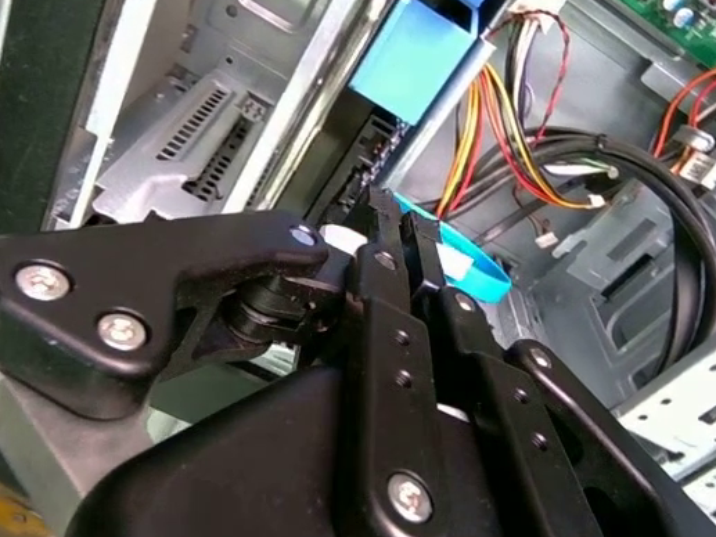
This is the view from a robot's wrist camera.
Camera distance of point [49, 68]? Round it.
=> Roughly 5 in.
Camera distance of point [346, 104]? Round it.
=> Roughly 6 in.
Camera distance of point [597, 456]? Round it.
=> Roughly 4 in.
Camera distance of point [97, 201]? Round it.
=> Roughly 7 in.
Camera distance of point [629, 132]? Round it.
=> Roughly 12 in.
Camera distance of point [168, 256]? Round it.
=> Roughly 3 in.
